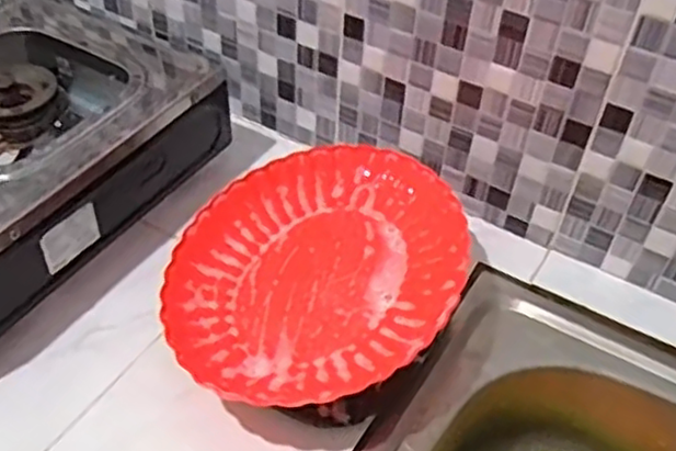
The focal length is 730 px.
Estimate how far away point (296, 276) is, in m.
0.597
